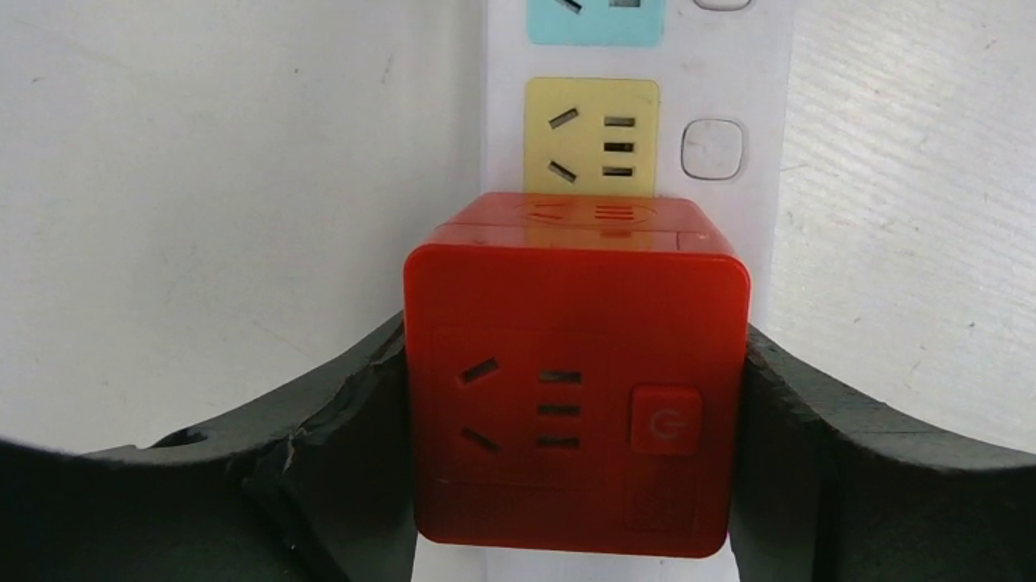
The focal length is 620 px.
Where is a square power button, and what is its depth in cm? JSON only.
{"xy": [668, 406], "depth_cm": 10.3}
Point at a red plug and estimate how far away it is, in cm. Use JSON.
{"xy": [575, 292], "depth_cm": 10.2}
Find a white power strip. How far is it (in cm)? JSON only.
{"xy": [714, 63], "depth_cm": 15.0}
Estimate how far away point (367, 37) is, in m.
0.18
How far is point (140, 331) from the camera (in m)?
0.20
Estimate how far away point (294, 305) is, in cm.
19.9
